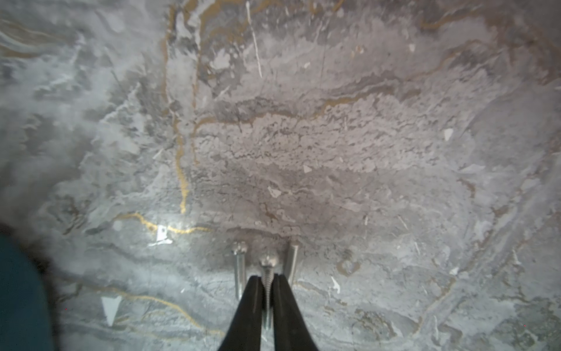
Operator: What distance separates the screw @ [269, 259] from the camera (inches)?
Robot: About 4.2 inches
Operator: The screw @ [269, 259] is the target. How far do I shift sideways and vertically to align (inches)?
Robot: Left 0.0 inches, then up 0.1 inches
